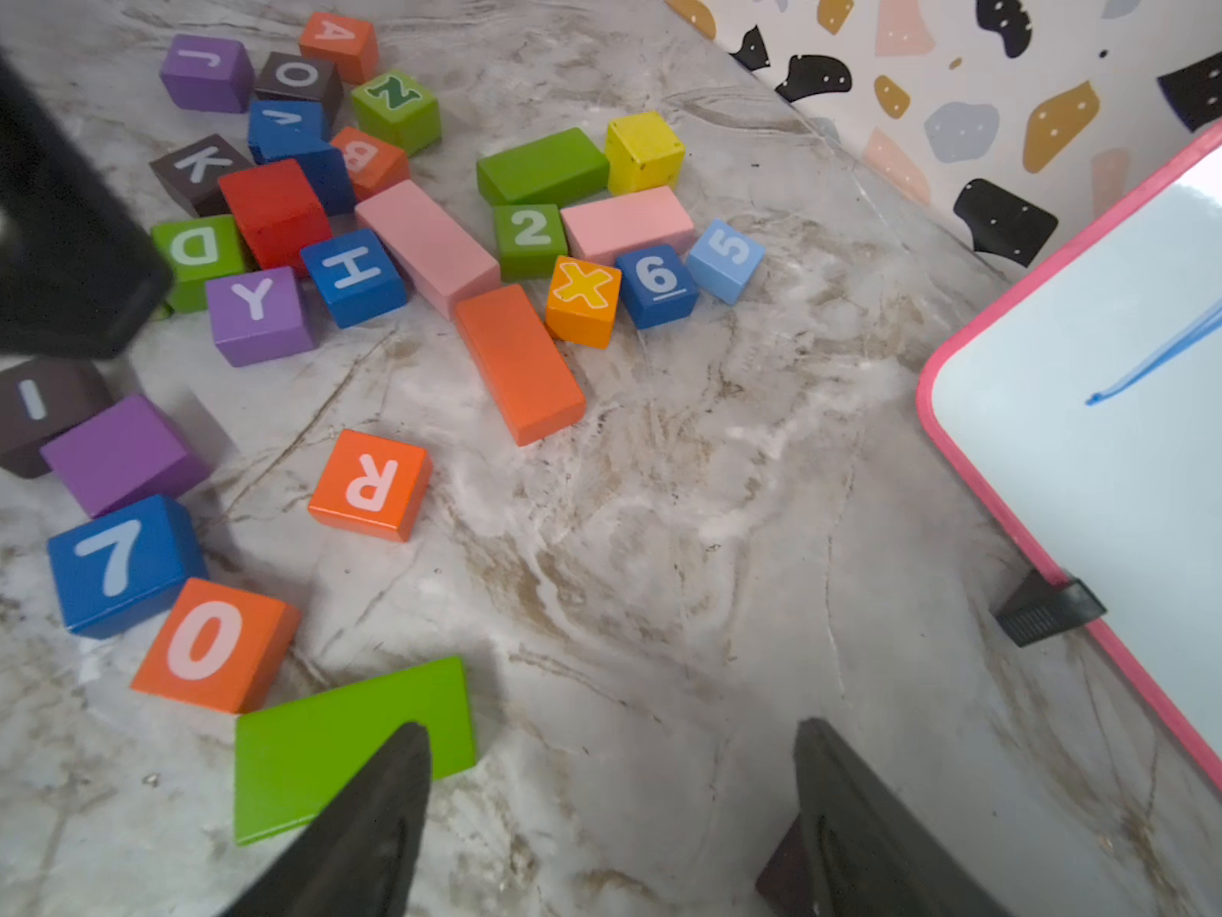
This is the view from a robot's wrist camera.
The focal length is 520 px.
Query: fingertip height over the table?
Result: The drop is 7.8 cm.
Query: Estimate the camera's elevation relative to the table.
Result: It's 18.4 cm up.
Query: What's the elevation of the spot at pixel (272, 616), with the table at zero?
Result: It's 1.5 cm up.
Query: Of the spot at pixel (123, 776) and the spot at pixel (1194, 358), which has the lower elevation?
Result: It's the spot at pixel (123, 776).
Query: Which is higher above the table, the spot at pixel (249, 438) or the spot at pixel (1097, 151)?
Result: It's the spot at pixel (1097, 151).
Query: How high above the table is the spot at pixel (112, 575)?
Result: It's 1.5 cm up.
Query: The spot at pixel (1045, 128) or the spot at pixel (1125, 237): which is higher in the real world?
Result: The spot at pixel (1125, 237) is higher.
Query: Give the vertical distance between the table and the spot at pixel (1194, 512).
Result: Its height is 5.8 cm.
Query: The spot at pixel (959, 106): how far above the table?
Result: Its height is 3.4 cm.
